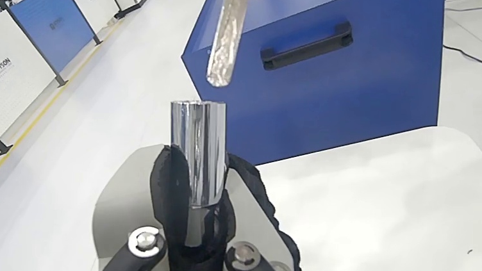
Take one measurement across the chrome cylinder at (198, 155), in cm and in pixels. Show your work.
True size ≈ 3.9 cm
Endpoints: (198, 100), (199, 208)
Size in the image = √((199 - 198)² + (208 - 100)²) = 108 px
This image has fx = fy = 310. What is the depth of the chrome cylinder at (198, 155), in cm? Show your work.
Depth = focal length · true size / size in the image = 310 · 3.9 / 108 = 11.2 cm
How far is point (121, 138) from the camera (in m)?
2.275
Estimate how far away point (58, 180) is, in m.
2.226
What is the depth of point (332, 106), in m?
0.539
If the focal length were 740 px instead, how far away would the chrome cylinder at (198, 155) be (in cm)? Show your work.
Depth = focal length · true size / size in the image = 740 · 3.9 / 108 = 26.7 cm
